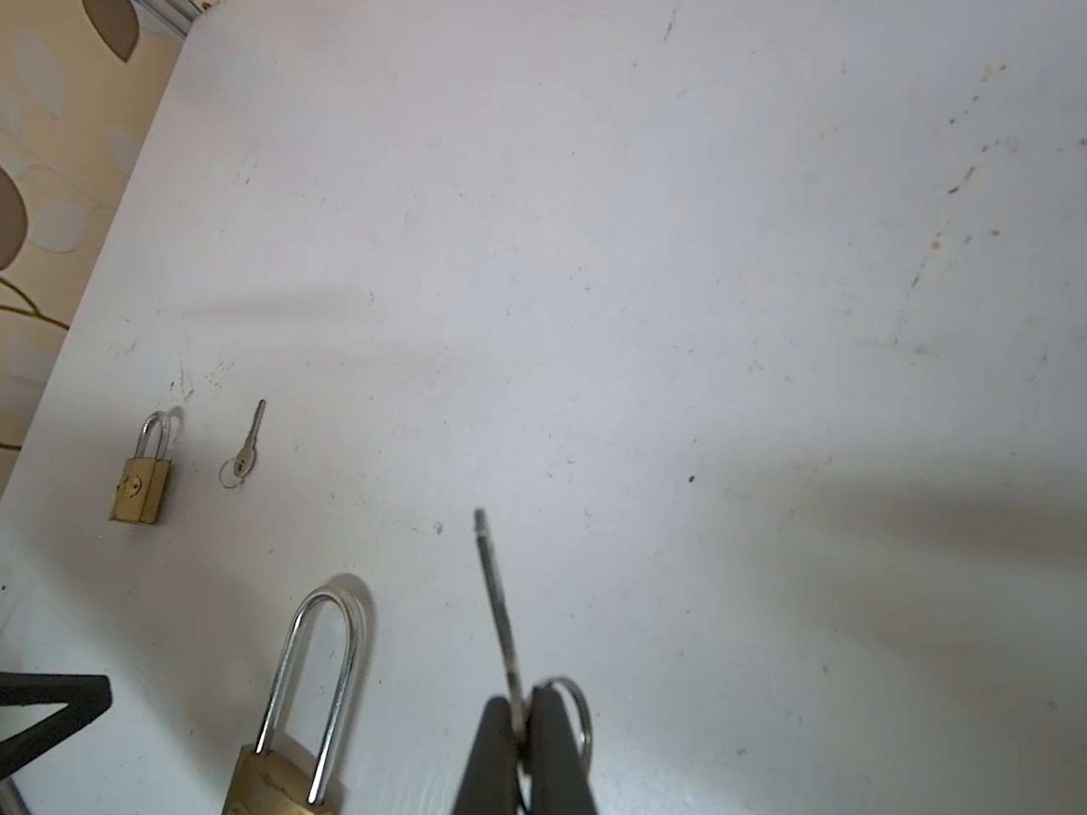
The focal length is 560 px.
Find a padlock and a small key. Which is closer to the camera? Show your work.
Padlock: pixel (138, 495), depth ≈ 36.0 cm
Small key: pixel (249, 450), depth ≈ 32.3 cm
Compare the depths: 32.3 < 36.0
Closer to the camera: small key
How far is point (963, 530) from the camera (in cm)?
13.2
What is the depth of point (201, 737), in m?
0.273
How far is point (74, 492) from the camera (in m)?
0.461
